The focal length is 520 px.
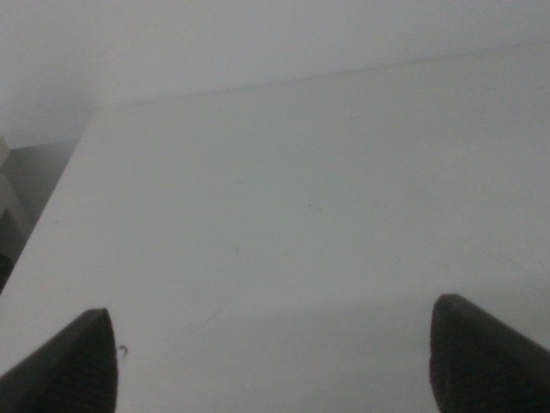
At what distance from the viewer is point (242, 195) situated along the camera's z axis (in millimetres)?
426

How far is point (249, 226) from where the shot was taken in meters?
0.39

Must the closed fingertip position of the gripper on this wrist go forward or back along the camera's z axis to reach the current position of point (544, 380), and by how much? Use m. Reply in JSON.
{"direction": "back", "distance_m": 0.040}

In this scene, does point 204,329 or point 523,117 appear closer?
point 204,329

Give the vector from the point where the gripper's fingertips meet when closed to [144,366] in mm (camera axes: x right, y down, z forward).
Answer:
(-75, 61, 173)

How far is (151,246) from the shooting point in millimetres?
385

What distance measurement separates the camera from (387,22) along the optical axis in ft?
1.95

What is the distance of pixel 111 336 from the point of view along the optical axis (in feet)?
0.37

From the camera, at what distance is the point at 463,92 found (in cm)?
52.8

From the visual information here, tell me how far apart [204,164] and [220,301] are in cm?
18.3

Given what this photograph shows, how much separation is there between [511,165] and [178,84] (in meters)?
0.38

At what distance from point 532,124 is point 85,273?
15.21 inches

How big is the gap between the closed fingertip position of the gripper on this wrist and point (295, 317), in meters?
0.19

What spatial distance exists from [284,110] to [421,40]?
191 mm

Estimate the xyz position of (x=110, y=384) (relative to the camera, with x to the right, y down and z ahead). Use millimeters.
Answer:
(-35, 38, 109)

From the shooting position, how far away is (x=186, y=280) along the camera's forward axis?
13.68 inches

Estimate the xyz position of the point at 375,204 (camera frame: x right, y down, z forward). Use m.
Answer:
(0.075, -0.001, 0.390)

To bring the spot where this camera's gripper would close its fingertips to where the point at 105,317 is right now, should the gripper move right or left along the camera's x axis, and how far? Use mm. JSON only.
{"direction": "left", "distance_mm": 38}

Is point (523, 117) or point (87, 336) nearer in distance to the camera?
point (87, 336)

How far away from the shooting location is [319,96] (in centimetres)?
57.1

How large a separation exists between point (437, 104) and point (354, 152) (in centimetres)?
11.5

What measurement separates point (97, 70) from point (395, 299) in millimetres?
454

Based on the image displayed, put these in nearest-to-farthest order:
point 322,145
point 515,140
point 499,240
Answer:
point 499,240, point 515,140, point 322,145

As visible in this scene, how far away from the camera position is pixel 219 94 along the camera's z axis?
617 millimetres

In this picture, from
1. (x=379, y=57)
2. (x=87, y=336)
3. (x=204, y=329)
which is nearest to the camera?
(x=87, y=336)

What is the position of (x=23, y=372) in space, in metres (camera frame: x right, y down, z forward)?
(-0.042, 0.028, 0.086)

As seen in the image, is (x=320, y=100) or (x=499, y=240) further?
(x=320, y=100)
